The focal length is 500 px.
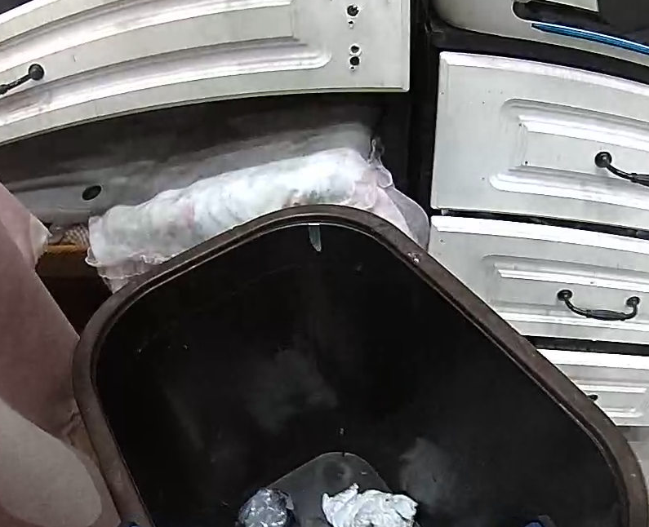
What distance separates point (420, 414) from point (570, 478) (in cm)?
15.2

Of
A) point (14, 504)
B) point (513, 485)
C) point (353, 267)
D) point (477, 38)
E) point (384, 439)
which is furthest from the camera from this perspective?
point (384, 439)

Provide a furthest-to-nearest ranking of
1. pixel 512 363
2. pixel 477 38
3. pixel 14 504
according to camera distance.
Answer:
pixel 477 38 > pixel 512 363 > pixel 14 504

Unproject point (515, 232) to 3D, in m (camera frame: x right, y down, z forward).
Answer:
(0.197, -0.039, 0.499)

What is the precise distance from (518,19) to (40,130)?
1.537 feet

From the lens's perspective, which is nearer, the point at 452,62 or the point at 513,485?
the point at 513,485

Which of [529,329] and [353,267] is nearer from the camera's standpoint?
[353,267]

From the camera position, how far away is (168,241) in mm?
519

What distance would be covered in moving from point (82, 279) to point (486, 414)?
568mm

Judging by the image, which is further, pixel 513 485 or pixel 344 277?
pixel 344 277

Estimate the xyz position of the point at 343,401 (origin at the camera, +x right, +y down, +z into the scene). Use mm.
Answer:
(17, 128, 452)

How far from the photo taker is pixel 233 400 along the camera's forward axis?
397 millimetres

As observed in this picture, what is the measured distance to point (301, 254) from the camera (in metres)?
0.346

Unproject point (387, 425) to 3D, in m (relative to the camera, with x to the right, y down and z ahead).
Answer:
(0.055, 0.141, 0.420)

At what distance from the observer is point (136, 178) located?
0.612m

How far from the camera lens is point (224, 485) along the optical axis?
1.417ft

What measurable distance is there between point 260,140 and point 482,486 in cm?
42.4

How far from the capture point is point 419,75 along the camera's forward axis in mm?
436

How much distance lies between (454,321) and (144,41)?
1.174ft

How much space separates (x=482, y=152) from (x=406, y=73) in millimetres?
109

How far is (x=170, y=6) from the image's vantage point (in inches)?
15.11

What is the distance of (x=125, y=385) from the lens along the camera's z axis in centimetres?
28.3

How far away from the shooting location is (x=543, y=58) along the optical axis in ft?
1.300
